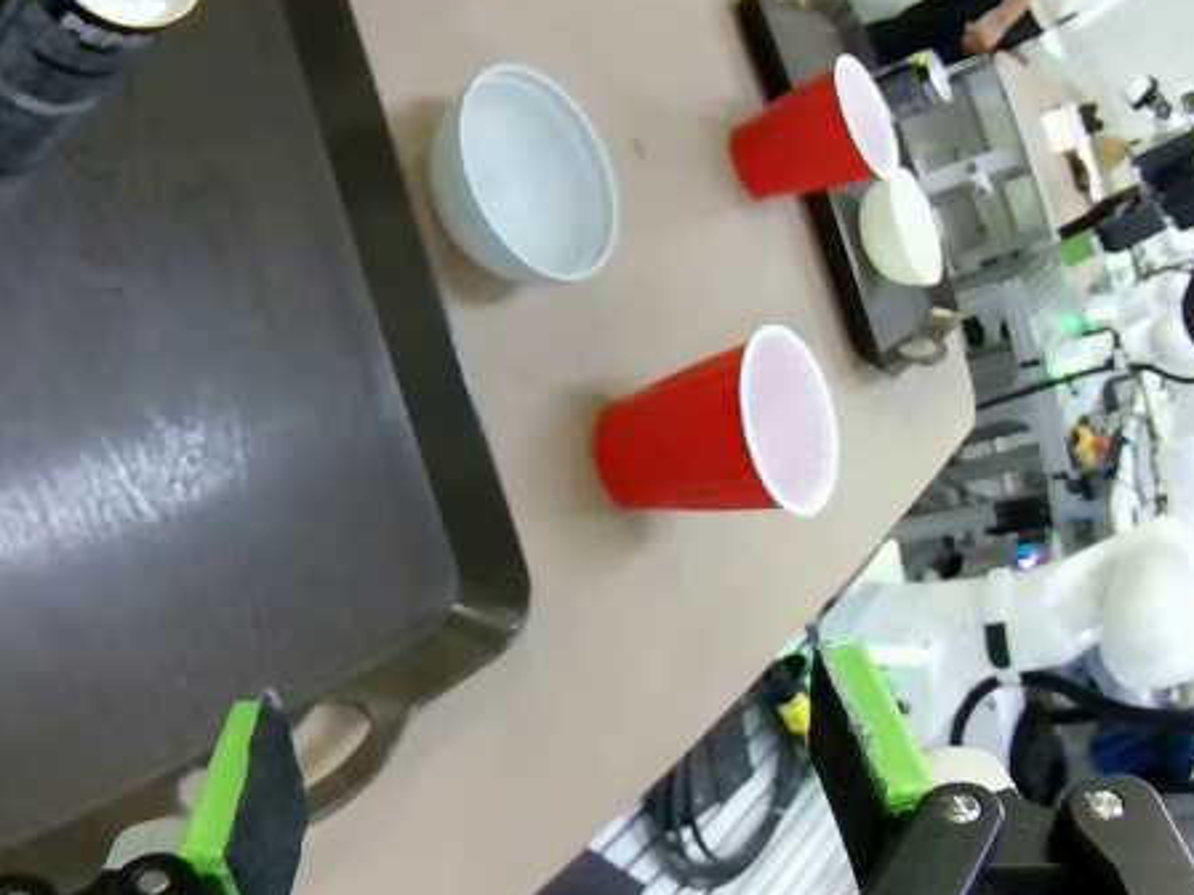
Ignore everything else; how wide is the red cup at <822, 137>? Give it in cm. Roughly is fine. around 8cm
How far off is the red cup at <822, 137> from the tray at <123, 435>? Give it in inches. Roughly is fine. around 22in
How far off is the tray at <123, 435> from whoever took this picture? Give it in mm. around 340mm
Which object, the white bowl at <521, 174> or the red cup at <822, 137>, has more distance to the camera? the red cup
